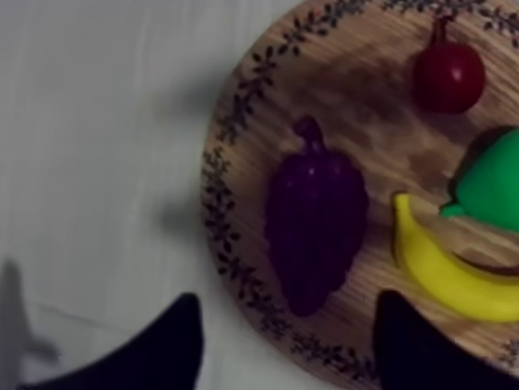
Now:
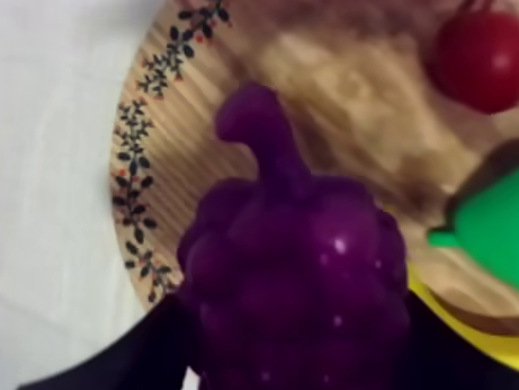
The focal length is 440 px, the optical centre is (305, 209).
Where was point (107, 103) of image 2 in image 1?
[191, 155]
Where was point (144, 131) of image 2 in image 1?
[224, 169]
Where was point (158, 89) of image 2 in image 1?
[231, 138]
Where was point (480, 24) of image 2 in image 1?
[437, 52]
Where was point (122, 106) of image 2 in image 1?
[205, 154]
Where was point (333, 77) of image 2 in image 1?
[351, 111]
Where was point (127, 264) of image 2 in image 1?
[220, 271]
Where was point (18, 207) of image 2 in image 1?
[121, 248]
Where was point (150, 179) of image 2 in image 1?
[232, 203]
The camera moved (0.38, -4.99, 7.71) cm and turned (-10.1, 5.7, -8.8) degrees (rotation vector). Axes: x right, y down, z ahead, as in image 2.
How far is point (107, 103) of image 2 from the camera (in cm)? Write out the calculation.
Match in image 1: (191, 155)
Lens distortion: too large to triangulate
Estimated depth ≈ 21.4 cm
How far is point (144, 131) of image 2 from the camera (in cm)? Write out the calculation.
Match in image 1: (224, 169)
Lens distortion: too large to triangulate
Estimated depth ≈ 20.6 cm
